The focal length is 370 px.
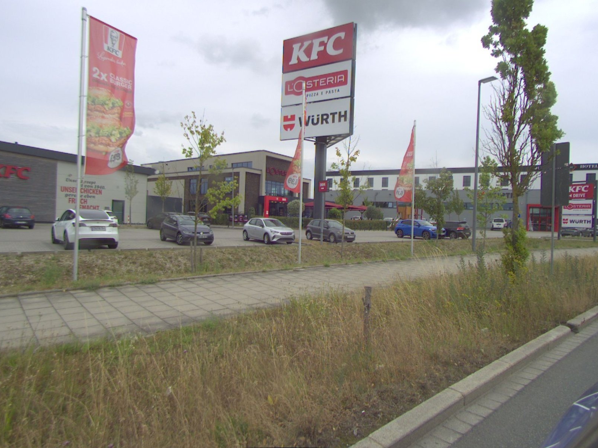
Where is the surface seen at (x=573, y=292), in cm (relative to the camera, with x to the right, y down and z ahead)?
(485, 118, 674)

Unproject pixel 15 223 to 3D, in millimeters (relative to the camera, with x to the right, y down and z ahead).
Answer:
(-18818, -16, 24084)

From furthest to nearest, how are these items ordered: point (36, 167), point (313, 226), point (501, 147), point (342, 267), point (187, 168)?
point (187, 168)
point (36, 167)
point (313, 226)
point (342, 267)
point (501, 147)

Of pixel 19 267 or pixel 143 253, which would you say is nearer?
pixel 19 267

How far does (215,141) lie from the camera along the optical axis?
507 inches

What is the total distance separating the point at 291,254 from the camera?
18.8 metres

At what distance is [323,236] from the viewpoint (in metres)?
24.5

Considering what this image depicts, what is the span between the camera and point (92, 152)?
953 cm

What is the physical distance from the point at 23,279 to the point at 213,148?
7.44 m

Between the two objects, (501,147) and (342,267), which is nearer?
(501,147)

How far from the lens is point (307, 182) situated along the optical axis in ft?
187

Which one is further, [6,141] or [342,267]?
[6,141]

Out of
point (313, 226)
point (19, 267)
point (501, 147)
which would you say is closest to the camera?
point (501, 147)

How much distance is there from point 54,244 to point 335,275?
43.6ft

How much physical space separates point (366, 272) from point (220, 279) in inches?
148

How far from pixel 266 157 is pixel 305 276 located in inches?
1633

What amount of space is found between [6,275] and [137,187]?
2821 cm

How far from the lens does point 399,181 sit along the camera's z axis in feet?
65.8

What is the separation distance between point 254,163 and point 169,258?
35311 millimetres

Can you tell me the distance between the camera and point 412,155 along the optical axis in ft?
65.6

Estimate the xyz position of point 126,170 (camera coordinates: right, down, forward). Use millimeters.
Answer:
(-14939, -4434, 31609)

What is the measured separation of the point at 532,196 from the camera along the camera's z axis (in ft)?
204

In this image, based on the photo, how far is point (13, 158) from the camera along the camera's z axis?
1139 inches
